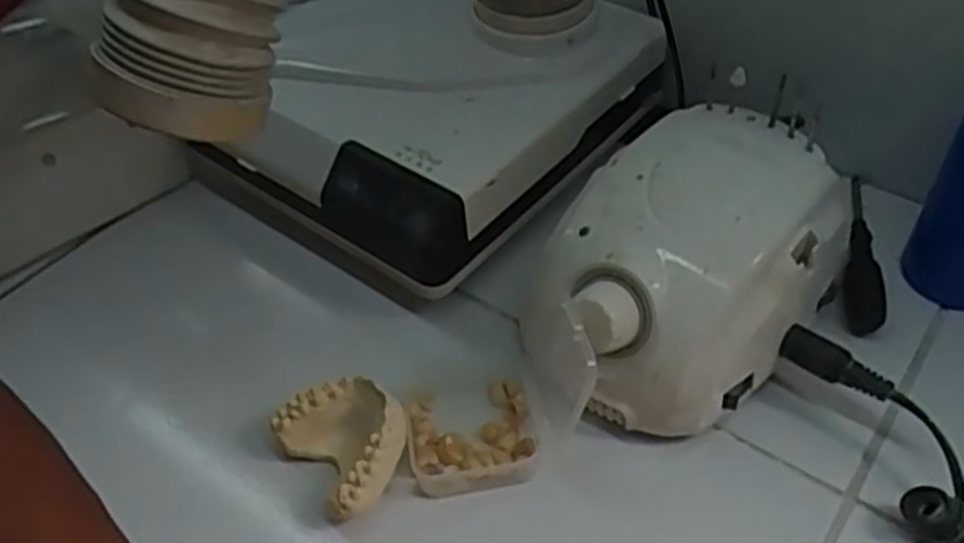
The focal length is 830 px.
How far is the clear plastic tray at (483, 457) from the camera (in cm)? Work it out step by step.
Edge pixels: (407, 450), (533, 426)
Physical size ≈ 5.5 cm
Size in pixels = √((533 − 407)² + (450 − 426)²) = 128 px
Depth = focal length × physical size / size in pixels = 830 × 5.5 / 128 = 35.7 cm
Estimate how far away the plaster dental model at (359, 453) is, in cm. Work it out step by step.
Edge pixels: (300, 391), (375, 501)
Physical size ≈ 5.6 cm
Size in pixels = √((375 − 300)² + (501 − 391)²) = 133 px
Depth = focal length × physical size / size in pixels = 830 × 5.6 / 133 = 34.9 cm
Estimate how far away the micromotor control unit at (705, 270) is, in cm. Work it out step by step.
Edge pixels: (790, 127), (571, 425)
Physical size ≈ 16.3 cm
Size in pixels = √((790 − 571)² + (425 − 127)²) = 370 px
Depth = focal length × physical size / size in pixels = 830 × 16.3 / 370 = 36.6 cm
